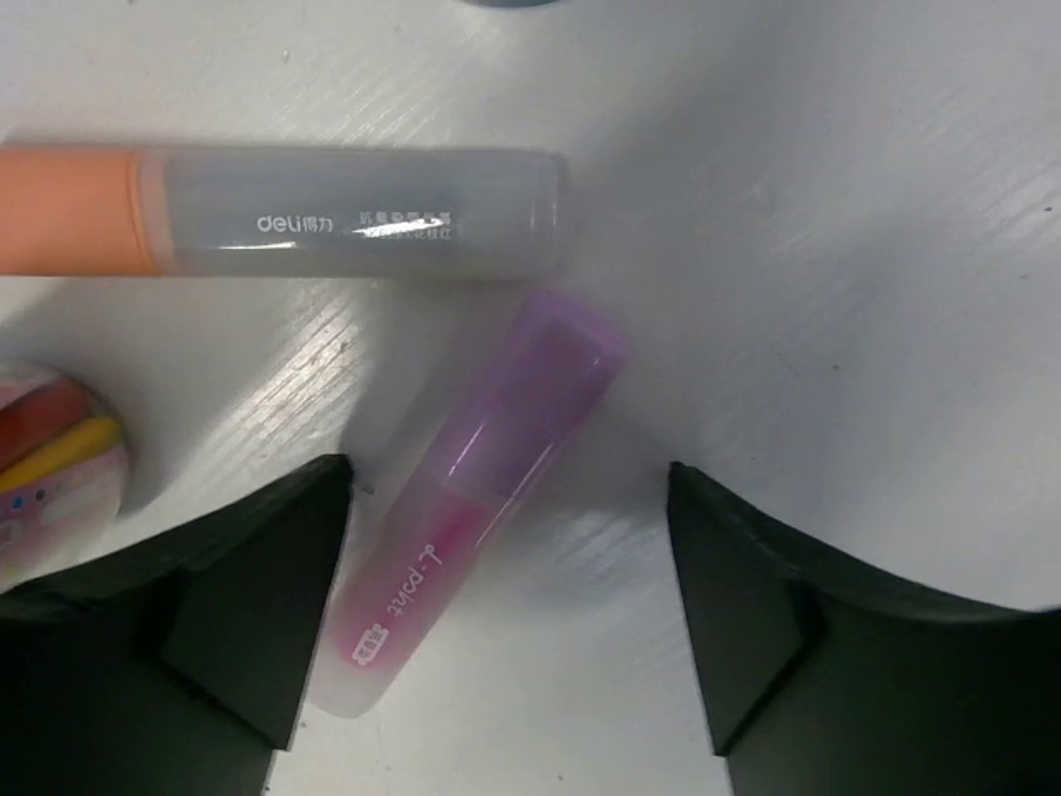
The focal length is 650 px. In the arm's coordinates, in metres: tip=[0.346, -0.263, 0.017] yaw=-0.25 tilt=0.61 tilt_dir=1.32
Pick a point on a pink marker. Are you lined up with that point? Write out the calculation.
Pink marker: at (554, 368)
Where the gripper would land if it went straight down: (504, 476)
Offset right in the image ≈ 0.011 m
Offset up in the image ≈ 0.029 m
Image right, in the arm's axes = (cos(yaw), sin(yaw)) = (cos(-0.25), sin(-0.25)) = (0.969, -0.247)
Image up, in the arm's axes = (-sin(yaw), cos(yaw)) = (0.247, 0.969)
Move = offset right × image right + offset up × image up = 0.011 × (0.969, -0.247) + 0.029 × (0.247, 0.969) = (0.018, 0.025) m
New position = tip + move = (0.346, -0.263) + (0.018, 0.025) = (0.364, -0.238) m
Distance to move = √(0.018² + 0.025²) = 0.031 m
Lined up (within 0.02 m)? 0.031 ≥ 0.02, so no
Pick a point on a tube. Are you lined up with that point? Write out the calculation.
Tube: at (211, 211)
Where the gripper would land if it went straight down: (504, 476)
Offset right in the image ≈ -0.054 m
Offset up in the image ≈ 0.057 m
Image right, in the arm's axes = (cos(yaw), sin(yaw)) = (cos(-0.25), sin(-0.25)) = (0.969, -0.247)
Image up, in the arm's axes = (-sin(yaw), cos(yaw)) = (0.247, 0.969)
Move = offset right × image right + offset up × image up = -0.054 × (0.969, -0.247) + 0.057 × (0.247, 0.969) = (-0.038, 0.069) m
New position = tip + move = (0.346, -0.263) + (-0.038, 0.069) = (0.308, -0.194) m
Distance to move = √((-0.038)² + 0.069²) = 0.079 m
Lined up (within 0.02 m)? 0.079 ≥ 0.02, so no
